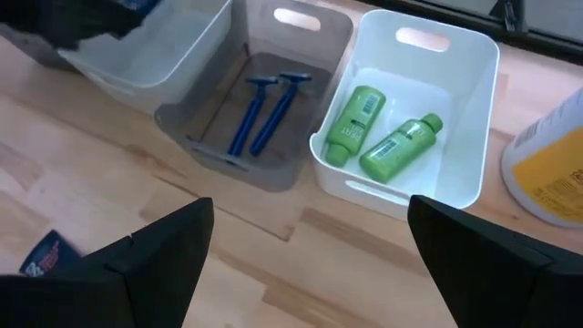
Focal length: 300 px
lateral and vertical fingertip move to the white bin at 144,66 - Left 21 cm, up 4 cm
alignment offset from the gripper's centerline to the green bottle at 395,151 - Right 10 cm, down 4 cm
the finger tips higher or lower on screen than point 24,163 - Lower
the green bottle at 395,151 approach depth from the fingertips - 19 cm
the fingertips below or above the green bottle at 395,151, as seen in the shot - Below
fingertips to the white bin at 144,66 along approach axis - 32 cm
